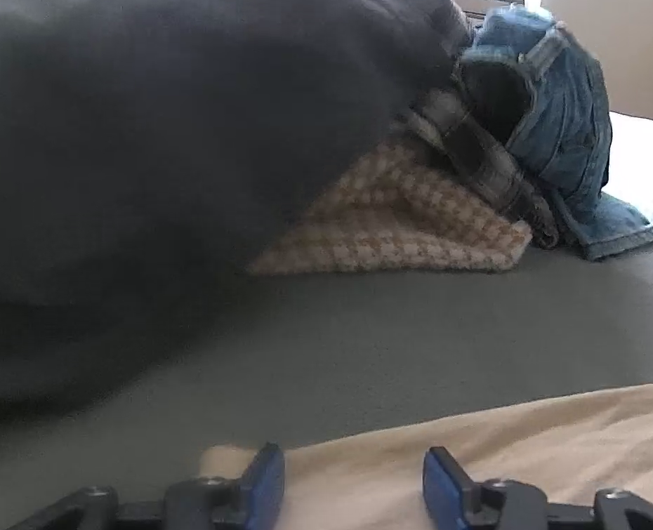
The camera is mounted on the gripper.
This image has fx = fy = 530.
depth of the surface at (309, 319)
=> Approximately 26.7 centimeters.
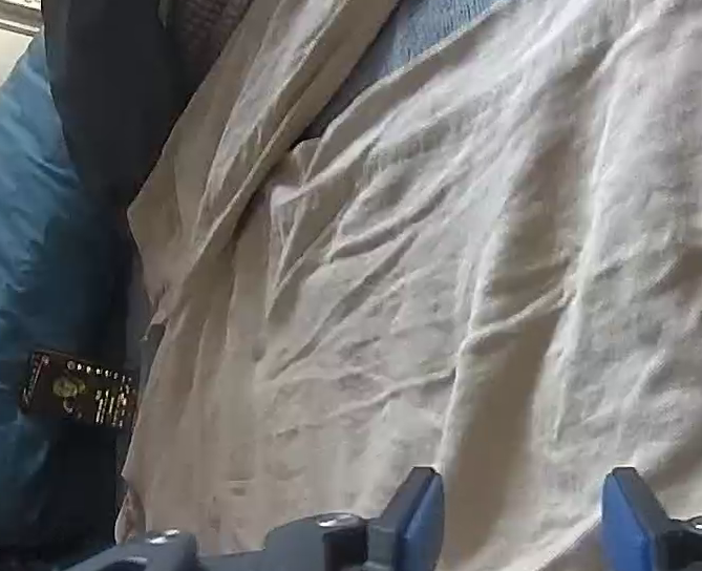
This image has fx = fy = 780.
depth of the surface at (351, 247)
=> Approximately 36.3 centimeters.
